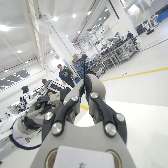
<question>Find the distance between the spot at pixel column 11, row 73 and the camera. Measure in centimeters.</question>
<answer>632.5cm</answer>
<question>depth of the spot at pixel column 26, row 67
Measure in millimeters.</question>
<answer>6829mm</answer>
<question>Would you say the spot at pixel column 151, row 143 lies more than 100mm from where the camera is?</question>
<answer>yes</answer>
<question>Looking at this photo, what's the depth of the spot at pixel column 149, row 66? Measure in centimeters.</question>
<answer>189.7cm</answer>
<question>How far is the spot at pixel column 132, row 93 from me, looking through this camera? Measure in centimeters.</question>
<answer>148.8cm</answer>
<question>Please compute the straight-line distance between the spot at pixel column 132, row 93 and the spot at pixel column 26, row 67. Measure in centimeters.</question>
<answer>870.7cm</answer>
